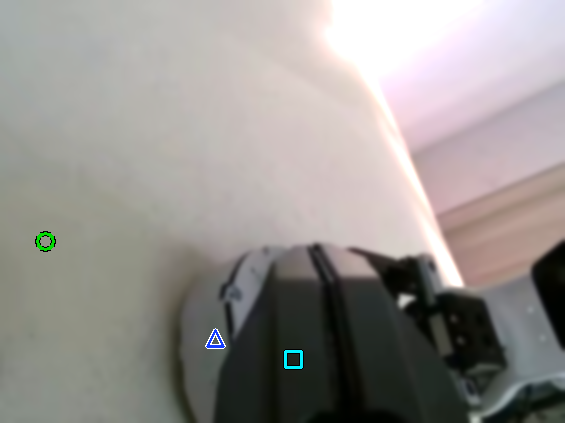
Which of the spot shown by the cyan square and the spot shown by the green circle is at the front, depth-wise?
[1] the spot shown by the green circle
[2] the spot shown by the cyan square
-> [2] the spot shown by the cyan square
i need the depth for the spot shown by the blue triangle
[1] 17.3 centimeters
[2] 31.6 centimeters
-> [1] 17.3 centimeters
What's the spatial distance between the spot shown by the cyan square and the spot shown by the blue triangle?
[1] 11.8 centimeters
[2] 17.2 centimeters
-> [1] 11.8 centimeters
